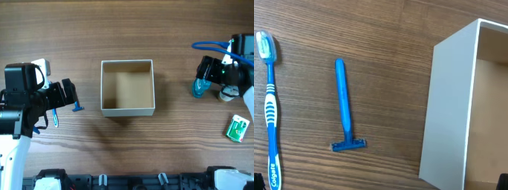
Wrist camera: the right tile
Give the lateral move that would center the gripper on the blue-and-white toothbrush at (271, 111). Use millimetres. 125 millimetres to the left
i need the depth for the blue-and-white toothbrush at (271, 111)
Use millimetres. 275 millimetres
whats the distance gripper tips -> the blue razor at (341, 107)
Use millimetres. 206 millimetres
